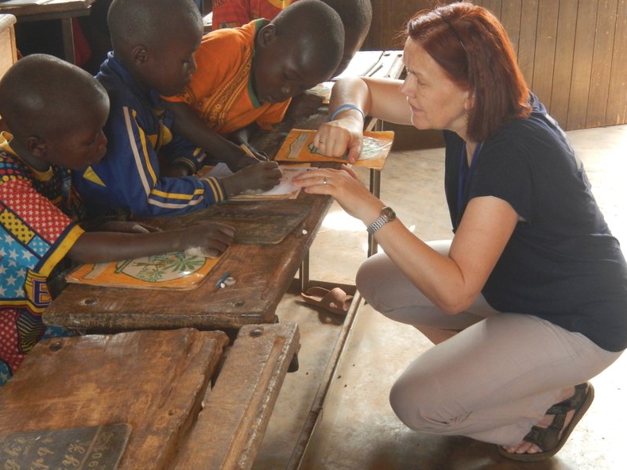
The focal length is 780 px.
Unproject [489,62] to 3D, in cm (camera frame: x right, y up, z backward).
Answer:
(45, 44, -199)

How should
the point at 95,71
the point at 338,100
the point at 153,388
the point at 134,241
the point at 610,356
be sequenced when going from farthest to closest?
the point at 95,71
the point at 338,100
the point at 610,356
the point at 134,241
the point at 153,388

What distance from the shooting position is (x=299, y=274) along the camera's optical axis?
11.5 feet

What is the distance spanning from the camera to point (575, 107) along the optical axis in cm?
555

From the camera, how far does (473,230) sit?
199 cm

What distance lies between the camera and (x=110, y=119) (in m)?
2.03

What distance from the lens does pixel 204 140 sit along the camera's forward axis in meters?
2.39

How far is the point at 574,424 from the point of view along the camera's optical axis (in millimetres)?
2455

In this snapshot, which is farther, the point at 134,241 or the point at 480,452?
the point at 480,452

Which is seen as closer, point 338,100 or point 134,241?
point 134,241

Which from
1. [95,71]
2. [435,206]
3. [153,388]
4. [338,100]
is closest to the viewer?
[153,388]

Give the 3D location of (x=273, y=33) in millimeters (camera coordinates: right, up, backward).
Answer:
(-126, 640, -2481)

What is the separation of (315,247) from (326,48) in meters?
1.62

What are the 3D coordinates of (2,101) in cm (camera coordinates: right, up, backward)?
(-71, 30, -179)

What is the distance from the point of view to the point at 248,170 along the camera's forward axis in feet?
7.11

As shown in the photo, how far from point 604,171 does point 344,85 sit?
2640mm

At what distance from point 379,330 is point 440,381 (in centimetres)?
99

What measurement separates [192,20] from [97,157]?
20.8 inches

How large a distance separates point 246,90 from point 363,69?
3.06 ft

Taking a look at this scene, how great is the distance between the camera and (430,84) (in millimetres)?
2101

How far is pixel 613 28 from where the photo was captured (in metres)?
5.32

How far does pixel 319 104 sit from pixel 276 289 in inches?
54.3

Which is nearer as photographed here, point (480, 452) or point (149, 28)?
point (149, 28)
